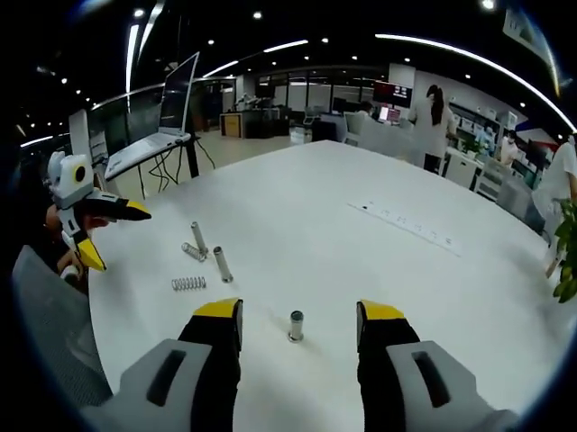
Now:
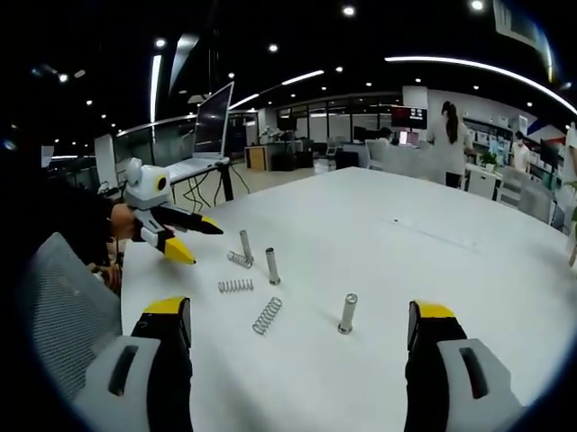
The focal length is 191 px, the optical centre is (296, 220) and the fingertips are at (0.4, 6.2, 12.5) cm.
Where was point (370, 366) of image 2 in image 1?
[319, 378]
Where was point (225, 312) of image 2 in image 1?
[178, 314]
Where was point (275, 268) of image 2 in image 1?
[226, 266]
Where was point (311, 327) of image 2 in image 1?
[261, 333]
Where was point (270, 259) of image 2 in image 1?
[220, 258]
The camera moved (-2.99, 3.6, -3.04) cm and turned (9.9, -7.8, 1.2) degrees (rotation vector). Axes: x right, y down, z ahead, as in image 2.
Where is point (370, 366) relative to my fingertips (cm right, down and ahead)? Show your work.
Match in image 1: (319, 378)
Lens distortion: too large to triangulate
Estimated depth ~ 14.0 cm
Right of the camera ~ 7.4 cm
Down from the camera ~ 14.8 cm
Offset = (right, down, depth) - fingertips = (7.4, 14.8, 14.0) - (0.4, 6.2, 12.5) = (7.0, 8.6, 1.5) cm
Between the fingers? no
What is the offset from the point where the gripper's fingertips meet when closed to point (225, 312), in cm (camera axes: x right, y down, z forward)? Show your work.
Match in image 1: (178, 314)
Lens distortion: too large to triangulate
Estimated depth ~ 21.8 cm
Right of the camera ~ -9.2 cm
Down from the camera ~ 12.2 cm
Offset = (right, down, depth) - fingertips = (-9.2, 12.2, 21.8) - (0.4, 6.2, 12.5) = (-9.6, 6.0, 9.3) cm
Between the fingers? no
